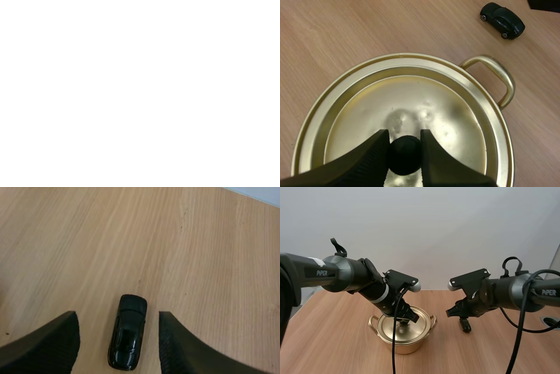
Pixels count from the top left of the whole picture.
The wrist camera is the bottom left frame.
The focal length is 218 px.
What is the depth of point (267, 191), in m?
0.307
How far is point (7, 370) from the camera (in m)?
0.067
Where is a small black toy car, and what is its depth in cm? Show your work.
Position in the image: (127, 332)
Edges: (120, 370), (135, 295)
Size in the image = sqrt((135 - 120)**2 + (370 - 295)**2) = 76 px
Physical size ~ 6.6 cm
Depth = focal length * physical size / size in the image = 218 * 6.6 / 76 = 18.9 cm
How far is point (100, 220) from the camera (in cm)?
25.6
